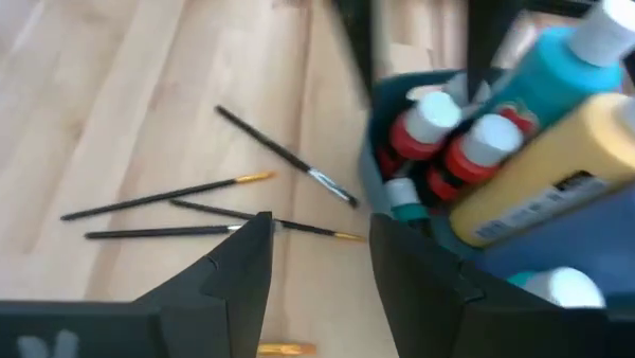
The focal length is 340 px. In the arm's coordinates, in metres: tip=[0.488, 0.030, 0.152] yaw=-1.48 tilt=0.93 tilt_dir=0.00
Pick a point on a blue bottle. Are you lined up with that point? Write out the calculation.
Blue bottle: pixel (568, 69)
Going straight down, the gripper lands at: (283, 337)
Offset right in the image ≈ 0.138 m
Offset up in the image ≈ 0.110 m
Image right, in the arm's axes = (cos(yaw), sin(yaw)) = (cos(-1.48), sin(-1.48)) = (0.091, -0.996)
Image up, in the arm's axes = (-sin(yaw), cos(yaw)) = (0.996, 0.091)
Move = offset right × image right + offset up × image up = 0.138 × (0.091, -0.996) + 0.110 × (0.996, 0.091) = (0.122, -0.127) m
Goal = tip + move = (0.488, 0.030) + (0.122, -0.127) = (0.610, -0.097) m
Length of the move = √(0.122² + (-0.127)²) = 0.176 m
Lined up (within 0.02 m)? 0.176 ≥ 0.02, so no
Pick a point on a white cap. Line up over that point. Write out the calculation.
White cap: pixel (493, 138)
Going straight down, the gripper lands at: (283, 337)
Offset right in the image ≈ 0.115 m
Offset up in the image ≈ 0.095 m
Image right, in the arm's axes = (cos(yaw), sin(yaw)) = (cos(-1.48), sin(-1.48)) = (0.091, -0.996)
Image up, in the arm's axes = (-sin(yaw), cos(yaw)) = (0.996, 0.091)
Move = offset right × image right + offset up × image up = 0.115 × (0.091, -0.996) + 0.095 × (0.996, 0.091) = (0.105, -0.106) m
Goal = tip + move = (0.488, 0.030) + (0.105, -0.106) = (0.593, -0.076) m
Length of the move = √(0.105² + (-0.106)²) = 0.149 m
Lined up to begin with (within 0.02 m)? 0.149 ≥ 0.02, so no
